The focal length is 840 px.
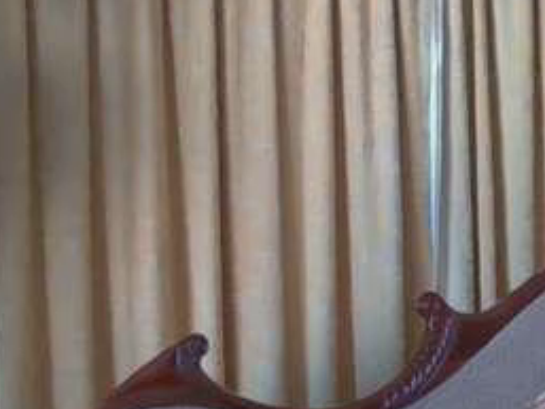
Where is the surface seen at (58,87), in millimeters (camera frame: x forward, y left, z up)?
(2451, 603, 323)

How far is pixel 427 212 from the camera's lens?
2.470 metres

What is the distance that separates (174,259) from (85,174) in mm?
348

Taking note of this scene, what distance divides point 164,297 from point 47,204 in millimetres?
423

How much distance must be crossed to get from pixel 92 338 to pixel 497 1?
1.561m

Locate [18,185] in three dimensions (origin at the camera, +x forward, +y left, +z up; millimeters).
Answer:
(2428, 719, 49)

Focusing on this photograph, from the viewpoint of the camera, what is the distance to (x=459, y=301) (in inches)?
95.60

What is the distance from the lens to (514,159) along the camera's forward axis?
2532 millimetres

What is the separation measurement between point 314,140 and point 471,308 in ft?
2.212

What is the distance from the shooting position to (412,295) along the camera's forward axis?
2.416m

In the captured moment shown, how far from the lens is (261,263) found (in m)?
2.425

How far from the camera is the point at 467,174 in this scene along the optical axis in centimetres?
249.1

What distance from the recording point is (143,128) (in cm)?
245.6

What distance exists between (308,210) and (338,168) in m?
0.153

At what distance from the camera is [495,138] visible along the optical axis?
8.299 ft

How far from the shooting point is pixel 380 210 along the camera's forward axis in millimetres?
2442

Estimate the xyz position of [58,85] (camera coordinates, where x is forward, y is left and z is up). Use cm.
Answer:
(245.2, 60.3, 32.9)

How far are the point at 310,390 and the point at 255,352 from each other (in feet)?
0.669
